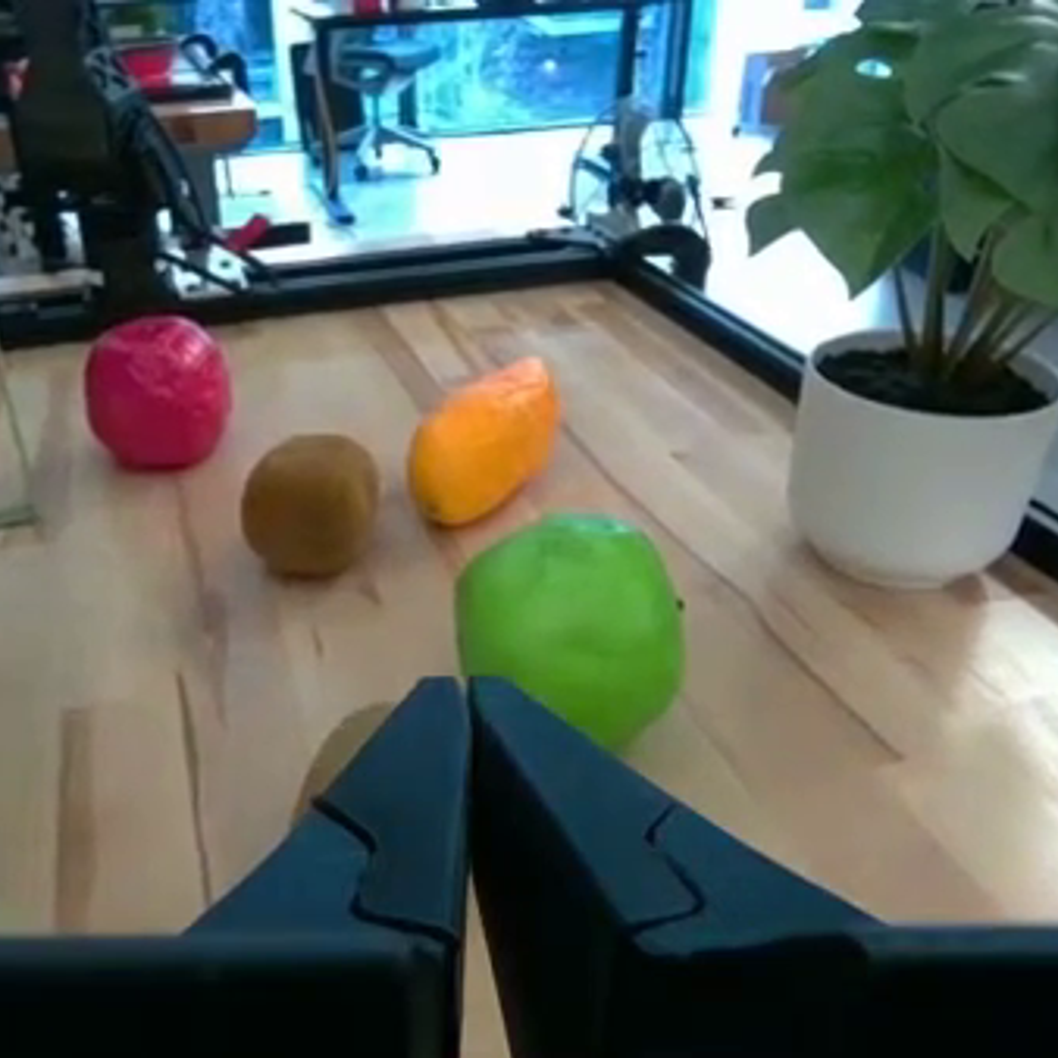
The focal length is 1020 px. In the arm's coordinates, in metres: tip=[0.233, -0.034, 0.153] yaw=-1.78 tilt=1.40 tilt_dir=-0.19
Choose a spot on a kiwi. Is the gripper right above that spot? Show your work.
Kiwi: at (311, 486)
Where the gripper would land: below the picture
Gap right in the picture ≈ -0.052 m
Gap up in the picture ≈ 0.294 m
Picture right, in the arm's axes = (cos(yaw), sin(yaw)) = (cos(-1.78), sin(-1.78)) = (-0.208, -0.978)
Picture up, in the arm's axes = (-sin(yaw), cos(yaw)) = (0.978, -0.208)
Move = gap right * picture right + gap up * picture up = -0.052 * (-0.208, -0.978) + 0.294 * (0.978, -0.208) = (0.298, -0.010) m
New position = tip + move = (0.233, -0.034) + (0.298, -0.010) = (0.531, -0.044) m
Length of the move = sqrt(0.298^2 + (-0.010)^2) = 0.298 m
Lined up (within 0.02 m)? 0.298 >= 0.02, so no
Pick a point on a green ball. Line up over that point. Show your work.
Green ball: at (568, 611)
Where the gripper would land: below the picture
Gap right in the picture ≈ 0.036 m
Gap up in the picture ≈ 0.174 m
Picture right, in the arm's axes = (cos(yaw), sin(yaw)) = (cos(-1.78), sin(-1.78)) = (-0.208, -0.978)
Picture up, in the arm's axes = (-sin(yaw), cos(yaw)) = (0.978, -0.208)
Move = gap right * picture right + gap up * picture up = 0.036 * (-0.208, -0.978) + 0.174 * (0.978, -0.208) = (0.163, -0.071) m
New position = tip + move = (0.233, -0.034) + (0.163, -0.071) = (0.396, -0.105) m
Length of the move = sqrt(0.163^2 + (-0.071)^2) = 0.178 m
Lined up before moving (within 0.02 m)? 0.178 >= 0.02, so no
